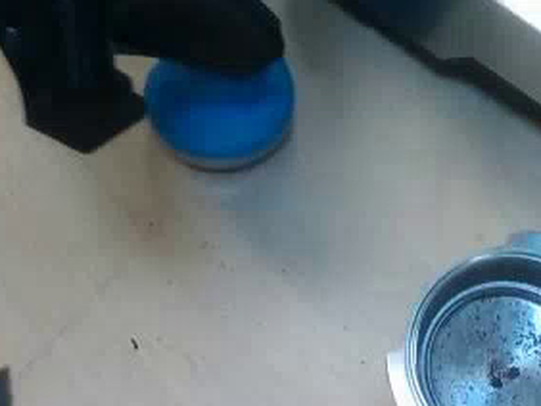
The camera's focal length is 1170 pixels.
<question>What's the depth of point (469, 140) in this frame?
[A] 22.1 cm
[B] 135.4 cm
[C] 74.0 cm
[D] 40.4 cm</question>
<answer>[D] 40.4 cm</answer>
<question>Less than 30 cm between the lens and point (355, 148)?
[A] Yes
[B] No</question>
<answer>[B] No</answer>
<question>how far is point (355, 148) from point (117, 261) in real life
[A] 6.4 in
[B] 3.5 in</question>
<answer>[B] 3.5 in</answer>
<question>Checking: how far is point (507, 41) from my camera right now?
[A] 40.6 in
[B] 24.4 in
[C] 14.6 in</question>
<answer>[C] 14.6 in</answer>
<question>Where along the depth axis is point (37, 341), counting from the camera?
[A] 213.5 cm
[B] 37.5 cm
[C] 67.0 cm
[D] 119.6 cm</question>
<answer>[B] 37.5 cm</answer>
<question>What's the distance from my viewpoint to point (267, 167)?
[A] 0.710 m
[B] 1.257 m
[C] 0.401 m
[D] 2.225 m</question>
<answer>[C] 0.401 m</answer>
